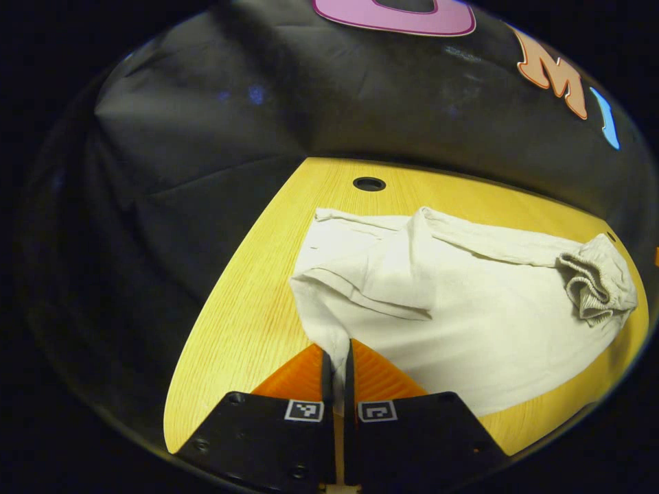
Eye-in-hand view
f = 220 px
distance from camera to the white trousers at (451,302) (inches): 6.4
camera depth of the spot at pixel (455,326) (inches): 5.7
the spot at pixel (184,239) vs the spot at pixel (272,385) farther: spot at pixel (184,239)
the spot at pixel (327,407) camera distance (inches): 2.6
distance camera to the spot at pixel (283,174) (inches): 17.4
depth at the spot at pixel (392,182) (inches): 14.3
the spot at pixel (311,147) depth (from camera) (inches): 16.3
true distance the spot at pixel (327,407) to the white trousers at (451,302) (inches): 5.7
